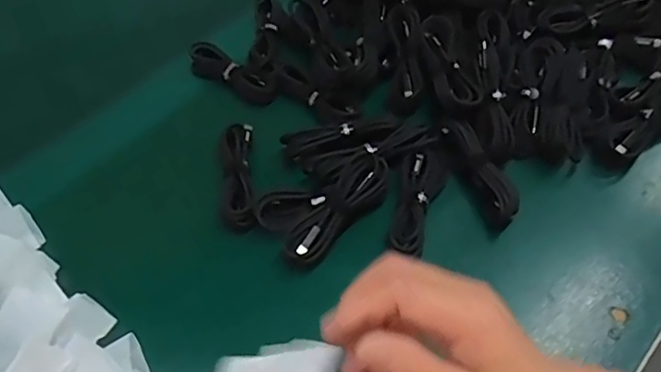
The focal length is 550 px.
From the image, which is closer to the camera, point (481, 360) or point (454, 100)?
point (481, 360)

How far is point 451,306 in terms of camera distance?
265 millimetres

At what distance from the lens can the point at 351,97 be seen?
0.525 metres

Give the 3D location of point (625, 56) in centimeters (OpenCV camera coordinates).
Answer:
(29.2, -12.8, 54.4)

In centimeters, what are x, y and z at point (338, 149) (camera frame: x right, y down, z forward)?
(0.7, -3.3, 49.3)

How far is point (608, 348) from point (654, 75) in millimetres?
270

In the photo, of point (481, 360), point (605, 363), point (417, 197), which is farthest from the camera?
point (417, 197)

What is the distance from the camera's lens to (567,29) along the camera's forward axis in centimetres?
51.9

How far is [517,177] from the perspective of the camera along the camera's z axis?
493 millimetres

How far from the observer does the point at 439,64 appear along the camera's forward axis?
51.6cm

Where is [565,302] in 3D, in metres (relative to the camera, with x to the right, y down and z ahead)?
(0.176, 0.087, 0.411)

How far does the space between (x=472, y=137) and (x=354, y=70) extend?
129 mm

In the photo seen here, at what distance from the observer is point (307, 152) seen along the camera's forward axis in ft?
1.644

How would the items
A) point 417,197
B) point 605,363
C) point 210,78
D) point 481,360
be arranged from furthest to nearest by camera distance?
point 210,78 > point 417,197 > point 605,363 > point 481,360

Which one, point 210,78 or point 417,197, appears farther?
point 210,78

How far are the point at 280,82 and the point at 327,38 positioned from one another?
0.065 metres

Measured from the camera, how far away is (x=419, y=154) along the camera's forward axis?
0.485m

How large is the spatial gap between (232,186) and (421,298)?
0.254 m

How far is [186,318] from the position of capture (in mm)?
446

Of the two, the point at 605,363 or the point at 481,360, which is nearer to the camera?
the point at 481,360

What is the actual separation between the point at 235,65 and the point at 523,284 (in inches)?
13.81

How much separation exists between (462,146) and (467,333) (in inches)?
9.62

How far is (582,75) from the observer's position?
498 millimetres
